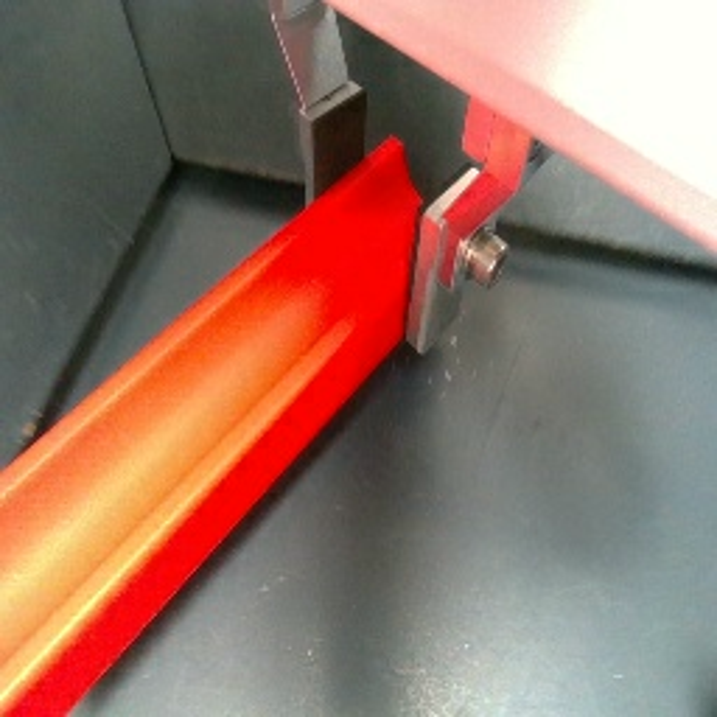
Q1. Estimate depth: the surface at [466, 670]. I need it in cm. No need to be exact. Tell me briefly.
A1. The camera is separated from the surface at [466, 670] by 12 cm.

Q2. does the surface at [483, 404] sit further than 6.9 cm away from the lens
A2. Yep.

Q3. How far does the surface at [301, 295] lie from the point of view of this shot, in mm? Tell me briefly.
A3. In this image, the depth of the surface at [301, 295] is roughly 151 mm.

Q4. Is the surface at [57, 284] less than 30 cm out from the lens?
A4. Yep.

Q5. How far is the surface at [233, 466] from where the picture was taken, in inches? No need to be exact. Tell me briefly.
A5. The estimated depth of the surface at [233, 466] from the camera is 5 in.

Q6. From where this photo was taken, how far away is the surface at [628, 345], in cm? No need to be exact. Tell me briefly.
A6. The surface at [628, 345] has a depth from the camera of 17 cm.

